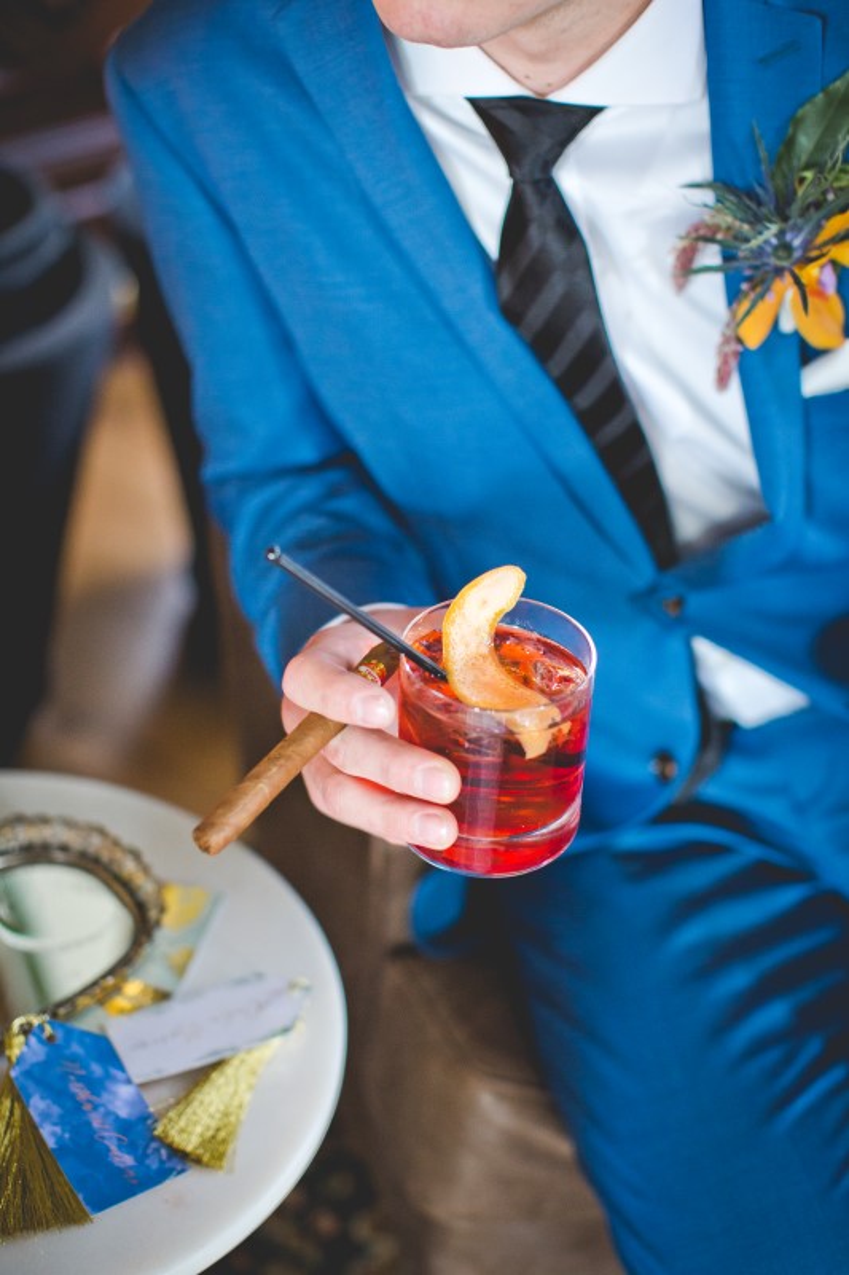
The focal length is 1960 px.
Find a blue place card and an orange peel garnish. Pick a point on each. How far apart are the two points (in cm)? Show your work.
Blue place card: pixel (91, 1116), depth ≈ 96.5 cm
Orange peel garnish: pixel (485, 660), depth ≈ 88.8 cm
Offset across the image ≈ 29.5 cm
Depth offset = 96.5 - 88.8 = 7.7 cm
Distance = √(offset across the image² + depth offset²) = √(29.5² + 7.7²) = 30.5 cm
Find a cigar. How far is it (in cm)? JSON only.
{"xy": [281, 765], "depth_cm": 85.6}
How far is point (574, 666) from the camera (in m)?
0.914
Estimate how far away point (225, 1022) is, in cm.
102.8
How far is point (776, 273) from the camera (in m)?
1.034
